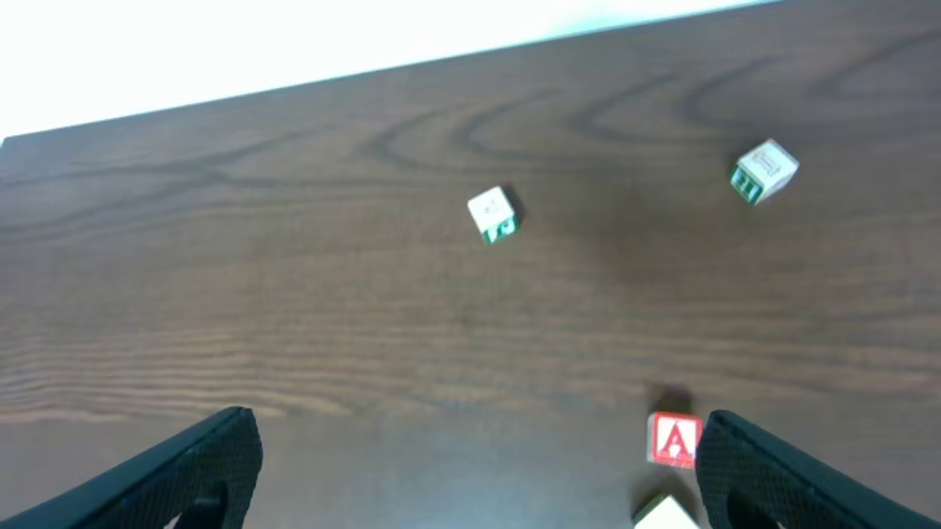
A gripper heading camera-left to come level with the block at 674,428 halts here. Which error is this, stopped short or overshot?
Overshot
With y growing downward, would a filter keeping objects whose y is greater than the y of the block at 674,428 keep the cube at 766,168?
No
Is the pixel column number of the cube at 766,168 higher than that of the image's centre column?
Yes
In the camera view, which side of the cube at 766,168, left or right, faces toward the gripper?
Left
